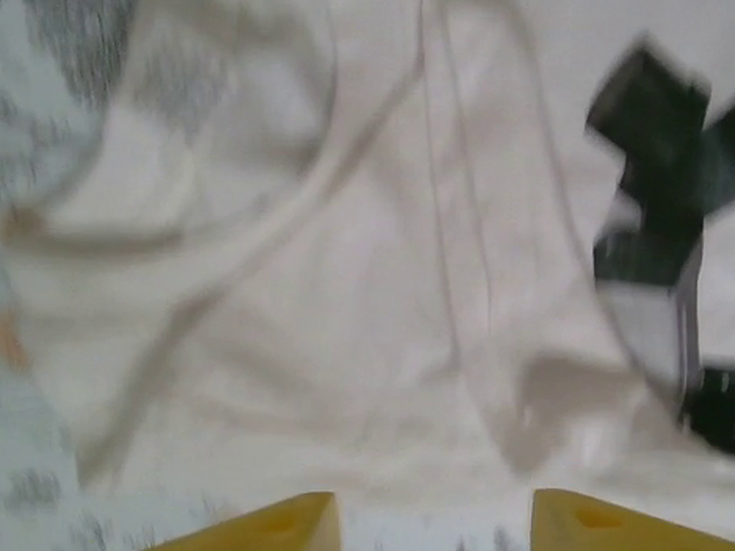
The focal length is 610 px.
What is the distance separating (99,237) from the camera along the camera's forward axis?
0.217m

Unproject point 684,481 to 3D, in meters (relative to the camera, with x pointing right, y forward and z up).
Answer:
(0.148, 0.268, -0.096)

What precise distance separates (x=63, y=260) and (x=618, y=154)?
0.200 m

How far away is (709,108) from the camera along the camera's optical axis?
215 mm

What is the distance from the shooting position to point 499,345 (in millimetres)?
240

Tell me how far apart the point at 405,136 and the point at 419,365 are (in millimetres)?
88

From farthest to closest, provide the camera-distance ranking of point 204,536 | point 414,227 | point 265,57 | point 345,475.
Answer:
point 345,475, point 414,227, point 265,57, point 204,536

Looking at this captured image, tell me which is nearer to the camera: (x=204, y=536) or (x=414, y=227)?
(x=204, y=536)

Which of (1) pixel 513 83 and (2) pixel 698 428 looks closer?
(1) pixel 513 83

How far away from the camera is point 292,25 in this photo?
0.200 meters

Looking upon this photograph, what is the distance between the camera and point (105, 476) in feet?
0.808

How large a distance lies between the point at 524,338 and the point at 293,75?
0.130m

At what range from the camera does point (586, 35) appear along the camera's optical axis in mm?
205

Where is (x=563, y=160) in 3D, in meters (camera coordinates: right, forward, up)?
(0.072, 0.218, 0.042)

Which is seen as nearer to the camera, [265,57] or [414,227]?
[265,57]

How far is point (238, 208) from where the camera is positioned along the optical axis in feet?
0.712

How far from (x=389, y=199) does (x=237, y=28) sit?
73 mm

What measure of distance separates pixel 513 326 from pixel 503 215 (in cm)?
4.5

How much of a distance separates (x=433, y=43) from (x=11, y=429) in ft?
0.681

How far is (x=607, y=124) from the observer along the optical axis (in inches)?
8.47

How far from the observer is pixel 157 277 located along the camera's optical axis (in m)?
0.223

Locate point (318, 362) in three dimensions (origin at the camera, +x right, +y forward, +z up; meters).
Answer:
(-0.018, 0.237, -0.034)

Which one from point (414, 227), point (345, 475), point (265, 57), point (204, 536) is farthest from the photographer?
point (345, 475)
